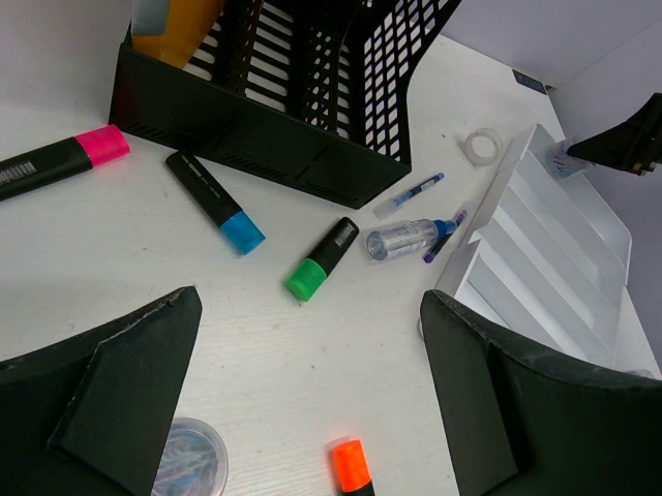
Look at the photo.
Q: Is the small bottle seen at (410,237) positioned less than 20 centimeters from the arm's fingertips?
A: Nope
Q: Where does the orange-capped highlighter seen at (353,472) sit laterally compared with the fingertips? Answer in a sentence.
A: The left/right displacement of the orange-capped highlighter seen at (353,472) relative to the tool tip is 2.9 centimeters right.
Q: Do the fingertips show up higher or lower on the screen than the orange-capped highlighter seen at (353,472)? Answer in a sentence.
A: In the photo, the fingertips appear higher than the orange-capped highlighter seen at (353,472).
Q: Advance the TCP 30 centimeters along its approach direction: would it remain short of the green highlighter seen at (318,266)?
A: Nope
